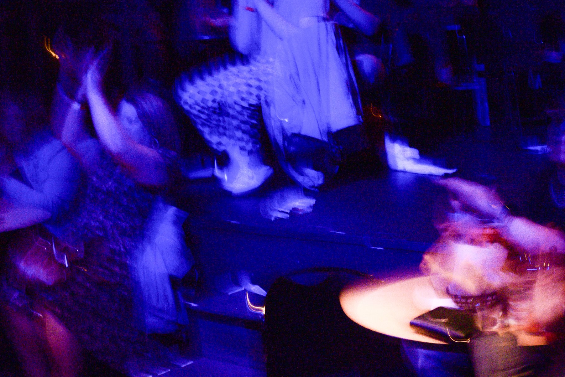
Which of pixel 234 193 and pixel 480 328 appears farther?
pixel 234 193

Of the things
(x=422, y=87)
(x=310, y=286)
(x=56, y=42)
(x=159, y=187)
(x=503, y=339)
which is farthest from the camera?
(x=56, y=42)

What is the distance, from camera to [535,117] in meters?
3.55

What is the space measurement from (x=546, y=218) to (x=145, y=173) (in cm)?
181

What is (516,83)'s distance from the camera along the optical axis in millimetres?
3549

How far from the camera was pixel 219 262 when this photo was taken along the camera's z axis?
11.5ft

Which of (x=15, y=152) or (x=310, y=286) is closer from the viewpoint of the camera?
(x=310, y=286)

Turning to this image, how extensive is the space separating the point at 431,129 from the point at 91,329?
2211mm

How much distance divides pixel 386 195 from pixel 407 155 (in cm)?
44

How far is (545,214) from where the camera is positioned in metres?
2.55

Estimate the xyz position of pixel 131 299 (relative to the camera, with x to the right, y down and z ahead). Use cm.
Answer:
(-76, 56, 334)

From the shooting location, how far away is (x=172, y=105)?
4.31 m

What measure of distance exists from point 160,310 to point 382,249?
4.11 feet

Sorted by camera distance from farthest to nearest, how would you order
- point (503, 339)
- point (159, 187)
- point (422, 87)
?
point (422, 87) > point (159, 187) > point (503, 339)

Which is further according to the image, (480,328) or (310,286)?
(310,286)

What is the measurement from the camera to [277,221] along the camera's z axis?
10.7 feet

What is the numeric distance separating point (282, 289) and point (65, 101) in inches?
75.0

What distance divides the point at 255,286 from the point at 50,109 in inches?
72.3

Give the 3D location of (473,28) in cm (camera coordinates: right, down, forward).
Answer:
(109, -92, 361)

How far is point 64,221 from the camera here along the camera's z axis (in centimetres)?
336

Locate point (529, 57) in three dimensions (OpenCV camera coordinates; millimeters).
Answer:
(1381, -735, 3532)

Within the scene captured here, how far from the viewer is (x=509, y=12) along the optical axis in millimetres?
3535

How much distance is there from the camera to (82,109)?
3.58m
